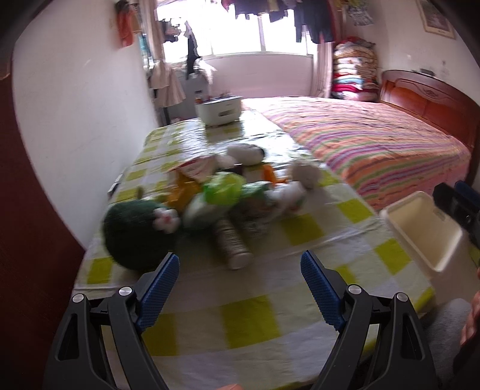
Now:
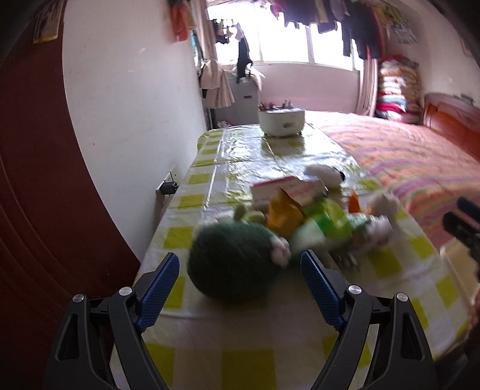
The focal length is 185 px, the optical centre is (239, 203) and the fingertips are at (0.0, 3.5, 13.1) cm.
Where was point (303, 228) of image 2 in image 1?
[195, 200]
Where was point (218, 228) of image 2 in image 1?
[116, 205]
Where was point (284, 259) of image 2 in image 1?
[166, 225]
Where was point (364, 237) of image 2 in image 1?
[267, 203]
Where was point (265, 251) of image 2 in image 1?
[150, 220]
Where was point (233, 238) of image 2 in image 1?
[124, 211]
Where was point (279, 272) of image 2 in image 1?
[174, 239]
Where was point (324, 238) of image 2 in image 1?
[207, 206]
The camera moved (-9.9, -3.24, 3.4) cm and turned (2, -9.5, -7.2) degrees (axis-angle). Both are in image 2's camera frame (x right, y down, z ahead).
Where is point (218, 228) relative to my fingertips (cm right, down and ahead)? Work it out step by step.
In image 1: (116, 205)
Lens distortion: too large to triangulate
Estimated depth ≈ 18.5 cm
Right of the camera = (x - centre x) * depth / focal length = (218 - 239) * 18.5 / 185 = -2.1 cm
Down from the camera = (y - centre y) * depth / focal length = (228 - 203) * 18.5 / 185 = 2.5 cm
Offset = (right, down, depth) - fingertips = (-2.1, 2.5, 18.5) - (0.0, 3.5, 13.1) = (-2.1, -1.0, 5.4) cm
Between the fingers? no
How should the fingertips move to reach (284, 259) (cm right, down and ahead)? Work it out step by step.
In image 1: (166, 225)
Lens distortion: too large to triangulate
Estimated depth ≈ 18.4 cm
Right of the camera ≈ 4.7 cm
Down from the camera ≈ 5.9 cm
Offset = (right, down, depth) - fingertips = (4.7, 5.9, 18.4) - (0.0, 3.5, 13.1) = (4.7, 2.4, 5.3) cm
Between the fingers? no
